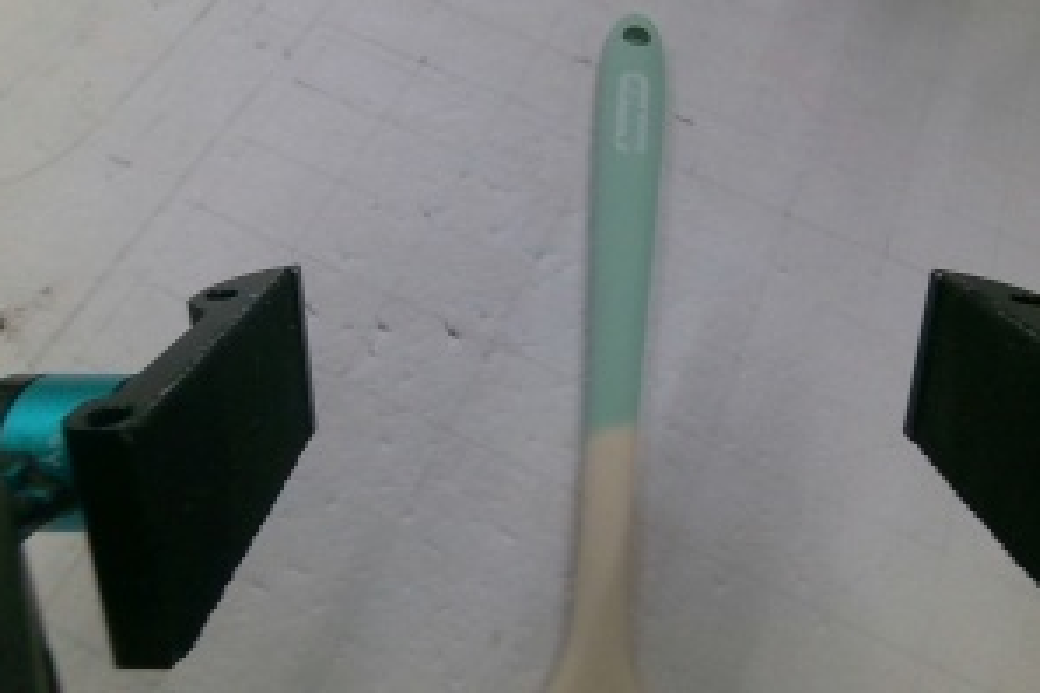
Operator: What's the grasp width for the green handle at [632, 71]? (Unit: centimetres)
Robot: 1.4
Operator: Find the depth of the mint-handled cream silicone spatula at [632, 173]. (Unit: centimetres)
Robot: 17.8
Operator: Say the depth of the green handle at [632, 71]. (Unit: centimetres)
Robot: 19.2
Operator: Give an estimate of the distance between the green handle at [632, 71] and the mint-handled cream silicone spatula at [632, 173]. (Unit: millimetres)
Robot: 31
